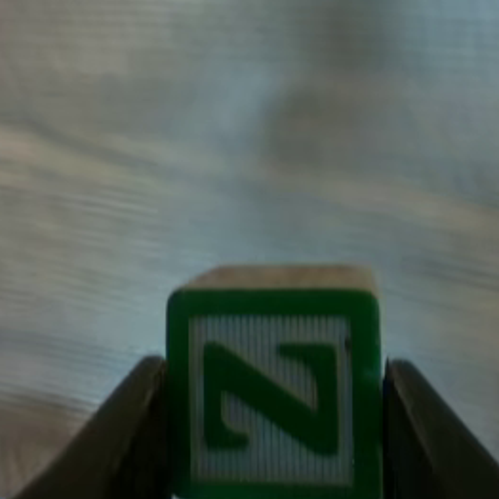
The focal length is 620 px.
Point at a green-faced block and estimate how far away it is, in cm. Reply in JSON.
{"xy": [273, 339], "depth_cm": 8.4}
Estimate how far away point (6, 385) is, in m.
0.215
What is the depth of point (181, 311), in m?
0.086
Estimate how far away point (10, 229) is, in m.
0.201
